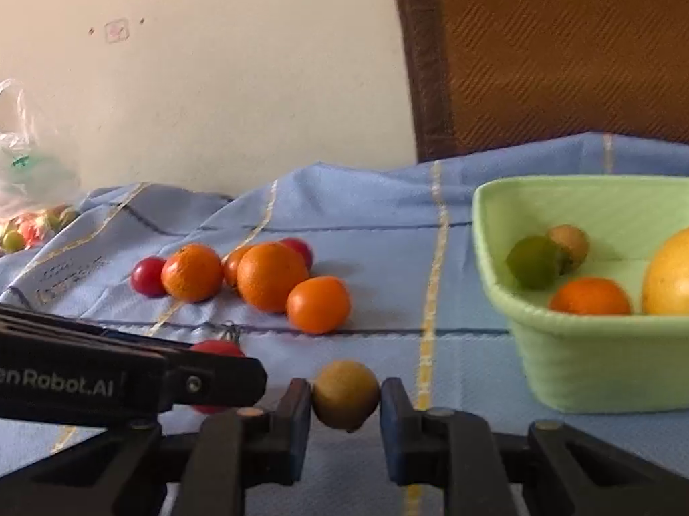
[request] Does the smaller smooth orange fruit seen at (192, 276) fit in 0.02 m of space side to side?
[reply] No
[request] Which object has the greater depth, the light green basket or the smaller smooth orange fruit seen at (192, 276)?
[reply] The smaller smooth orange fruit
